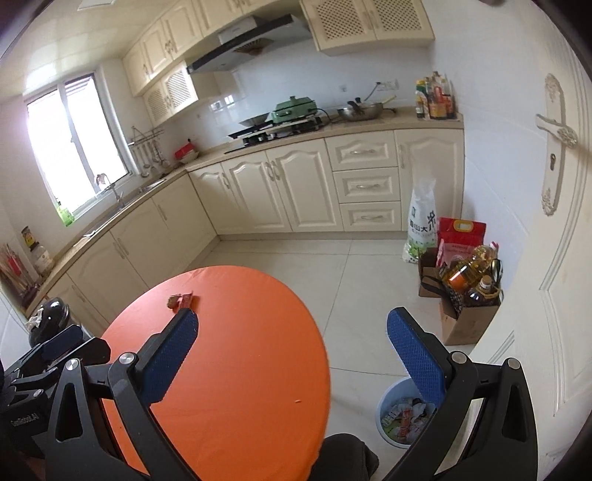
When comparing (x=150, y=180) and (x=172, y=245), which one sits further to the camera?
(x=150, y=180)

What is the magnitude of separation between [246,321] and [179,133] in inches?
97.71

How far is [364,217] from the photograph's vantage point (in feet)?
4.562

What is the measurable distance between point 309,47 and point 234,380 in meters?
1.910

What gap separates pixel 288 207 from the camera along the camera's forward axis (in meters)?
1.565

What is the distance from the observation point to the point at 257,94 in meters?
1.607

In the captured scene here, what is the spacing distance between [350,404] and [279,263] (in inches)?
40.70

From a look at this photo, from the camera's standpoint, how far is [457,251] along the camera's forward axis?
834mm

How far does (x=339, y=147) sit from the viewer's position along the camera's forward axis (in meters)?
1.175

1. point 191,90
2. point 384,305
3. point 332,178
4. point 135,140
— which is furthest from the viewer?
point 135,140

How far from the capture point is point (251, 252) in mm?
1774

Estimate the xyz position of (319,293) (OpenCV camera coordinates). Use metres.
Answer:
(0.166, 0.278, 1.250)

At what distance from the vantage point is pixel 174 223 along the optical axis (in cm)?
160.4

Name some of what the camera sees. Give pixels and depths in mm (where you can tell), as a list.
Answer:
- white panelled door (548, 259)
- light blue round plastic bin (402, 411): 563 mm
- brown cardboard box (468, 318): 621 mm

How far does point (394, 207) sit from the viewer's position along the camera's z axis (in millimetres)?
1265

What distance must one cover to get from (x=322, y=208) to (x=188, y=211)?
1.074m

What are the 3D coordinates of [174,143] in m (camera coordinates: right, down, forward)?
(-1.246, -1.073, 2.065)

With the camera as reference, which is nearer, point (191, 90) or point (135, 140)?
point (191, 90)
